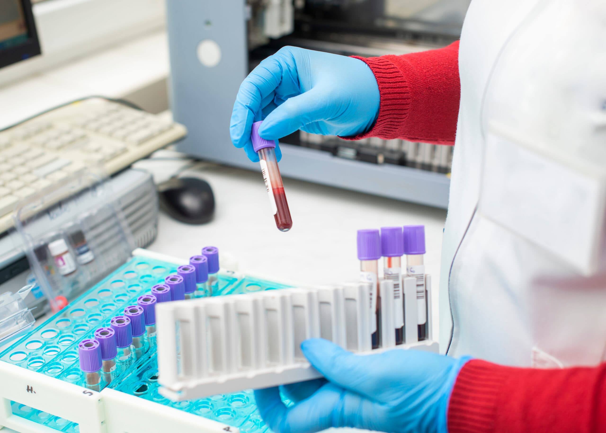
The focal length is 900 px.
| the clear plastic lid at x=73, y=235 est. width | 13 cm. |
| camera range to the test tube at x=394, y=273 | 61 cm. |
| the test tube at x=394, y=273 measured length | 8 cm. |
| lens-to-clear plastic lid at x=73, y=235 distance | 78 cm. |
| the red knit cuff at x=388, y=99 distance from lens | 70 cm. |
